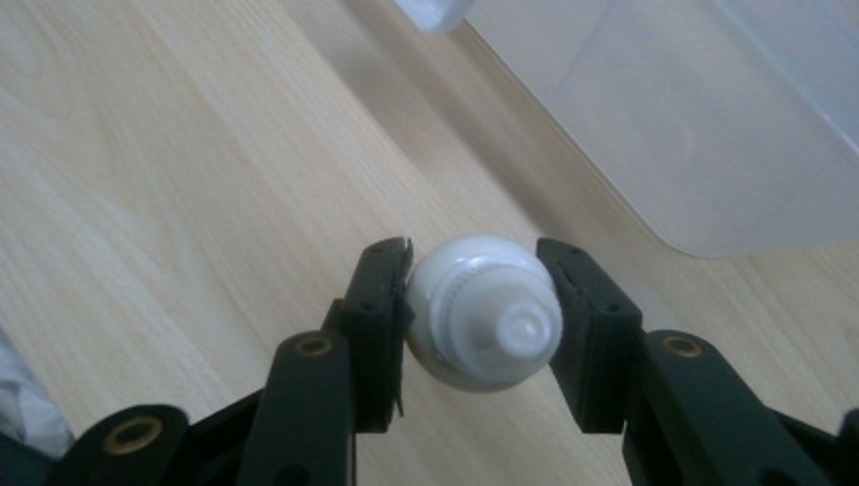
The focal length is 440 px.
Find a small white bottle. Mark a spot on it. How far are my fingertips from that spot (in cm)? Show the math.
Where the fingertips would meet: at (463, 268), depth ≈ 11.2 cm
Small white bottle: at (485, 333), depth ≈ 7.0 cm
Forward = object depth - fingertip depth = 7.0 - 11.2 = -4.2 cm
Right of the fingertips ≈ 0.0 cm
Down from the fingertips ≈ 0.8 cm
Straight-line distance = √(forward² + right² + down²) = √((-4.2)² + 0.0² + 0.8²) = 4.3 cm
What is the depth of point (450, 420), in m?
0.162
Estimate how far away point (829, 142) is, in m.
0.109
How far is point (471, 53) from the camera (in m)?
0.182
